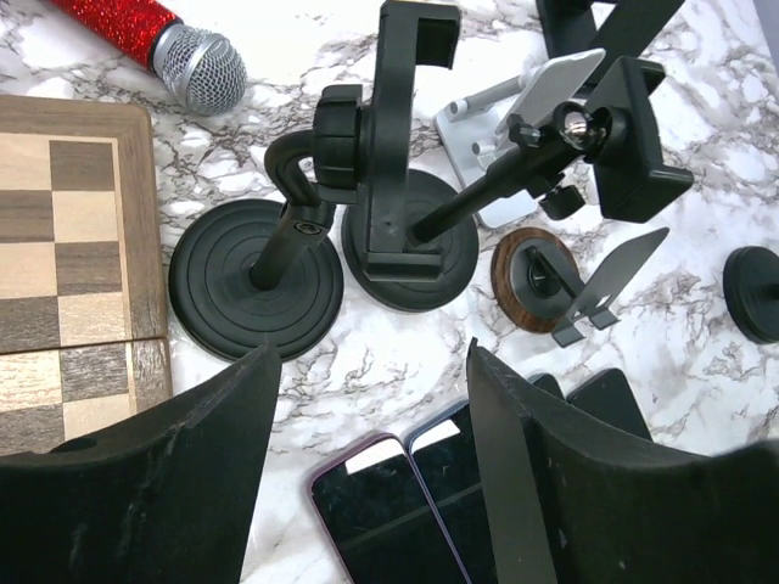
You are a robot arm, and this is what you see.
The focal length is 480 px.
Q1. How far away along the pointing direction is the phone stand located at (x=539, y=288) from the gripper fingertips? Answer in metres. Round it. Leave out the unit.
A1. 0.18

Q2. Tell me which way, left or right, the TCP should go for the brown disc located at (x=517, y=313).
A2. right

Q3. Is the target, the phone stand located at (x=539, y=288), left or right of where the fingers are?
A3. right

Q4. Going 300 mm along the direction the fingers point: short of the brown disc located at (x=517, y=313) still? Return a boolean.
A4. False

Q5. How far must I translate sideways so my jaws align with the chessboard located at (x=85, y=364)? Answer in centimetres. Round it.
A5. 16 left

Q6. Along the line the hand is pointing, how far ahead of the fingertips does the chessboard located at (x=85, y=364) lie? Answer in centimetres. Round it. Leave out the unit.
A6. 5

